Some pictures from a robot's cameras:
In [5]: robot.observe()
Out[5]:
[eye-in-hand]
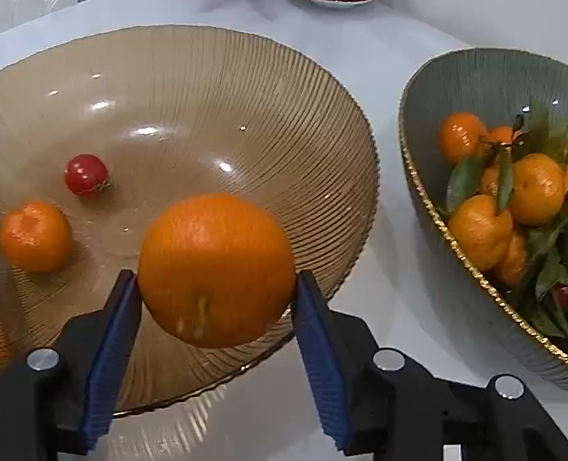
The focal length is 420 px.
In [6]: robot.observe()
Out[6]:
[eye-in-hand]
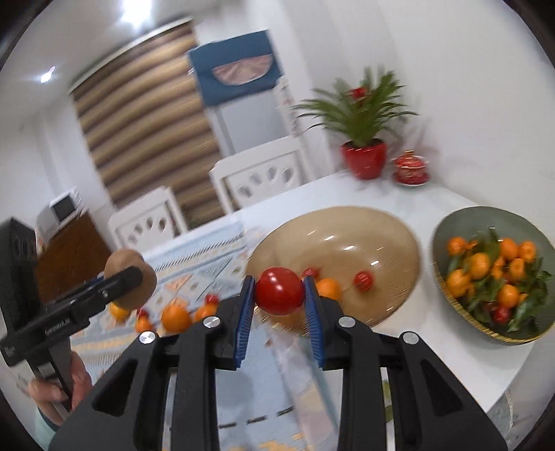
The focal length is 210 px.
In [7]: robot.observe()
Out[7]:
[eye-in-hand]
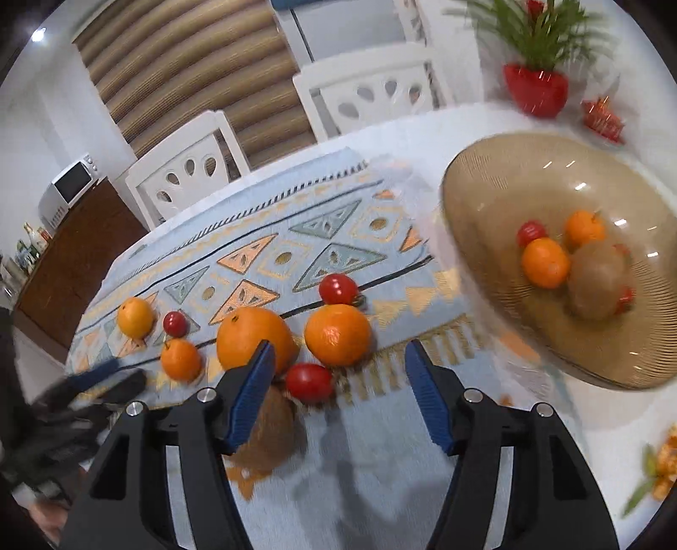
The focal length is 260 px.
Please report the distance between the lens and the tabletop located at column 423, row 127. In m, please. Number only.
0.41
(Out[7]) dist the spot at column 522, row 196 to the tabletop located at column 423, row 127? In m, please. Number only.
0.28
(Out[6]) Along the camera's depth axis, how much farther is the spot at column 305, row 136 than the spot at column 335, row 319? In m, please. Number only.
0.78
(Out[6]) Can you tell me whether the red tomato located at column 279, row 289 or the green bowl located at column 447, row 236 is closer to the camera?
red tomato
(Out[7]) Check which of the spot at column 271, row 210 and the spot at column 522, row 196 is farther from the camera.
spot at column 271, row 210
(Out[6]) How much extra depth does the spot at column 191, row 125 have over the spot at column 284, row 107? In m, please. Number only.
0.75
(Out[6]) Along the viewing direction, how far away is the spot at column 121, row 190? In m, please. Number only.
1.62
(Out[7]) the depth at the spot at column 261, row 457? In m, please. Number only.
0.12
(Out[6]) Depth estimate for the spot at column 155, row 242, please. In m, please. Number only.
0.80
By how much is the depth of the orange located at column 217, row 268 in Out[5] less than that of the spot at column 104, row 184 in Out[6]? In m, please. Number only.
1.43
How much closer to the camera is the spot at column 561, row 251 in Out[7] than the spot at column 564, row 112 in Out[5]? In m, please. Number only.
0.12
